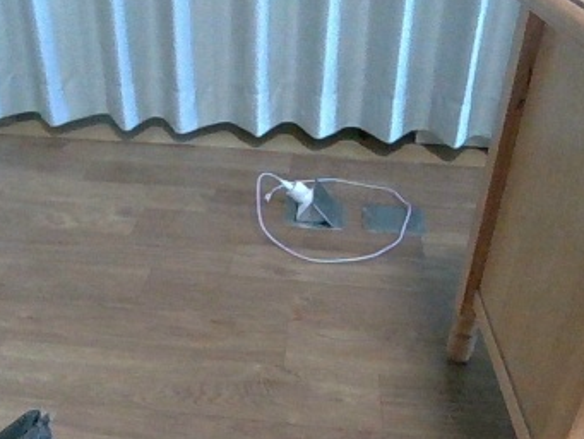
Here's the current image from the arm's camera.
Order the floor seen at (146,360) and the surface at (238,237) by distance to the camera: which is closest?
The floor seen at (146,360)
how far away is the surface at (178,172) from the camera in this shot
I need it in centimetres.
Around 155.6 cm
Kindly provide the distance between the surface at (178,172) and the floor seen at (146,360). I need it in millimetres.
Around 670 mm
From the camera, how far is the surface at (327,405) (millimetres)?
Around 900 mm
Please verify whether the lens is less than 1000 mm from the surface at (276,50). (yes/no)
No
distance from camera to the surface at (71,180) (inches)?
Around 58.5 in
